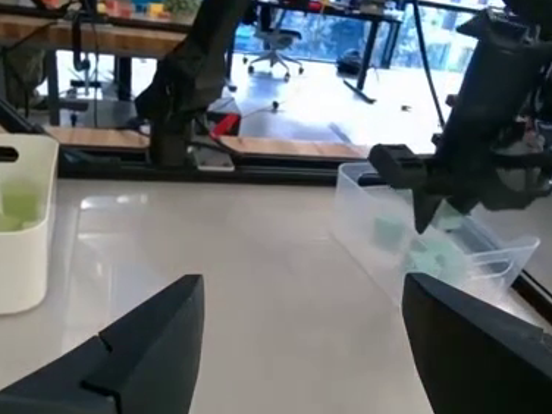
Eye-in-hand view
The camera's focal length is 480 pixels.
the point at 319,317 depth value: 431 millimetres
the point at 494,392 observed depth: 73 millimetres
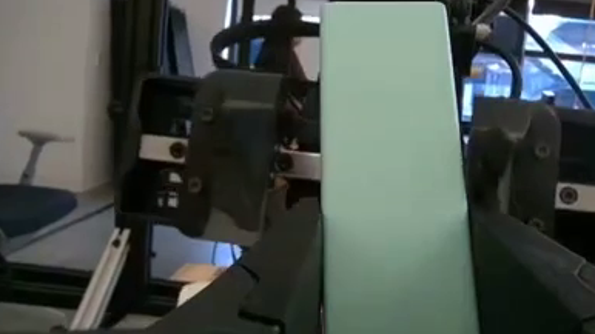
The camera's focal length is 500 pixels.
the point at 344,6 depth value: 119 millimetres
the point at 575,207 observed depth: 171 millimetres
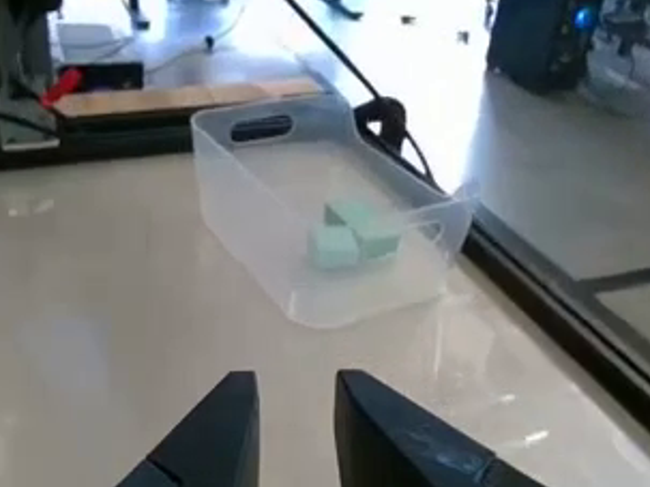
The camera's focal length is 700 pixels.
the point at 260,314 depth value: 451 millimetres
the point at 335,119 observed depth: 594 millimetres
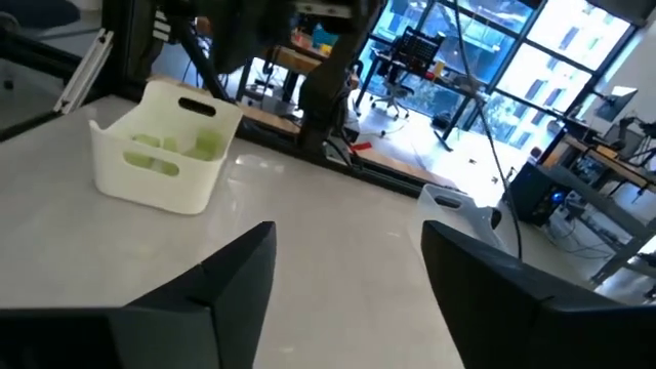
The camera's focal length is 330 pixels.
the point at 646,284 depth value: 2894 millimetres
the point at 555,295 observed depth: 60 millimetres
